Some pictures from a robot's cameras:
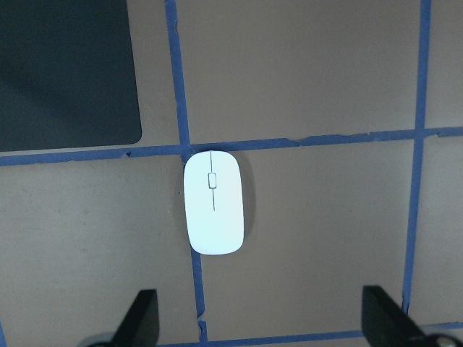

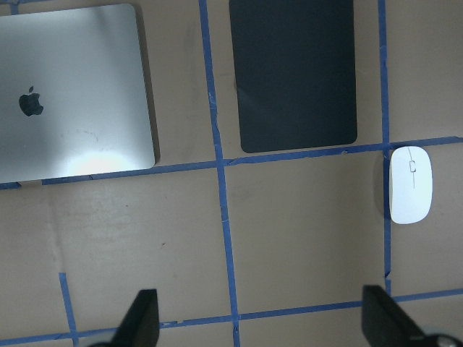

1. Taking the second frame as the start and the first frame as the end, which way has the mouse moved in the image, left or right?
left
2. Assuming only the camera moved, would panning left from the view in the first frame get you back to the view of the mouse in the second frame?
yes
